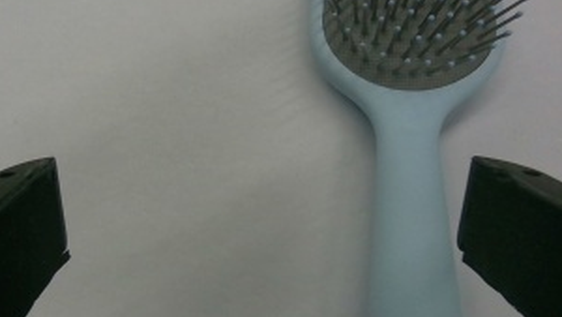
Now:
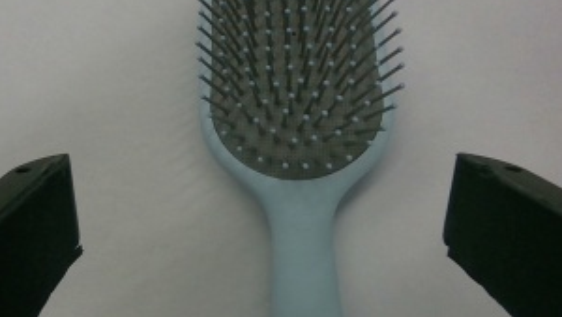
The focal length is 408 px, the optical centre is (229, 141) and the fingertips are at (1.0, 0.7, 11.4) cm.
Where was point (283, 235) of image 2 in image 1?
[390, 142]
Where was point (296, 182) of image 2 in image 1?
[407, 93]
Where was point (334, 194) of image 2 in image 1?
[444, 106]
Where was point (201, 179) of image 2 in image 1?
[302, 97]
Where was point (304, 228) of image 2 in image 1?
[411, 141]
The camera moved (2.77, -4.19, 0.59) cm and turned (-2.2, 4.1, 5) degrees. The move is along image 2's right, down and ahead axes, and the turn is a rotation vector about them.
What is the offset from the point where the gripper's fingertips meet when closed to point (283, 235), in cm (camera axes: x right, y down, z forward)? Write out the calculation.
Match in image 1: (390, 142)
Lens distortion: small
Without the rotation = (390, 142) rotated by (2.2, -4.1, -5) degrees = (356, 114)
Shift in y = 114 - 235 = -121 px
Pixels from centre = 114 - 141 = -27 px
Depth = (focal length * move down - pixels from centre * move ahead) / shift = (408 * (-4.19) - (-27) * 0.59) / (-121) = (-1709.52 - (-15.93)) / (-121) = -1693.59 / (-121) = 14.0 cm
Right of the camera = (x - centre x) * depth / focal length = (283 - 229) * 14.0 / 408 = 1.9 cm
Down from the camera = (y - centre y) * depth / focal length = (235 - 141) * 14.0 / 408 = 3.2 cm
Offset = (right, down, depth) - fingertips = (1.9, 3.2, 14.0) - (1.0, 0.7, 11.4) = (0.9, 2.5, 2.6) cm
Between the fingers? no
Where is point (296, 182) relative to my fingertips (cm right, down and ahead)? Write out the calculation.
Match in image 1: (407, 93)
Lens distortion: small
Without the rotation = (407, 93) rotated by (2.2, -4.1, -5) degrees = (369, 65)
Shift in y = 65 - 182 = -117 px
Pixels from centre = 65 - 141 = -76 px
Depth = (focal length * move down - pixels from centre * move ahead) / shift = (408 * (-4.19) - (-76) * 0.59) / (-117) = (-1709.52 - (-44.84)) / (-117) = -1664.68 / (-117) = 14.2 cm
Right of the camera = (x - centre x) * depth / focal length = (296 - 229) * 14.2 / 408 = 2.3 cm
Down from the camera = (y - centre y) * depth / focal length = (182 - 141) * 14.2 / 408 = 1.4 cm
Offset = (right, down, depth) - fingertips = (2.3, 1.4, 14.2) - (1.0, 0.7, 11.4) = (1.3, 0.7, 2.8) cm
Between the fingers? no
